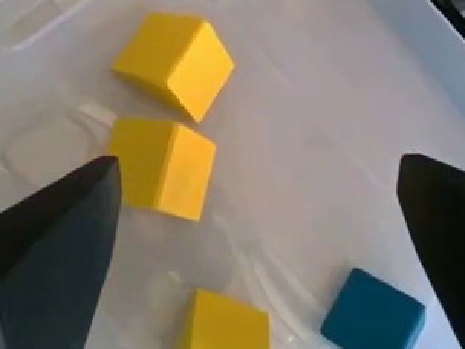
the small yellow cube block near <164, 153> real width ... 4 centimeters
